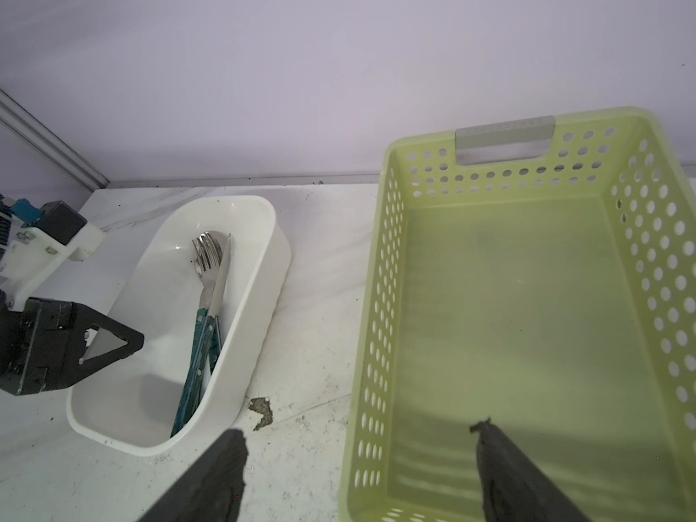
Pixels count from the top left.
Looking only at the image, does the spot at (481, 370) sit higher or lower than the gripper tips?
higher
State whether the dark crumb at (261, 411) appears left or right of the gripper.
left
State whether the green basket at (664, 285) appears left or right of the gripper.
right
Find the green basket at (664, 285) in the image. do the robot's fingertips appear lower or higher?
lower
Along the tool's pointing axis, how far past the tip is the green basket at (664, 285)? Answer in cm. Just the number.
12.3
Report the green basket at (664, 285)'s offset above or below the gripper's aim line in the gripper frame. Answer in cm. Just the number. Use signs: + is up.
-2.1
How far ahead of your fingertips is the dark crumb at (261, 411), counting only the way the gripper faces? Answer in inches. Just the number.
5.7
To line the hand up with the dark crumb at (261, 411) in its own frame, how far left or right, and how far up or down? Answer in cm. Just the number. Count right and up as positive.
(-8.8, -16.1)
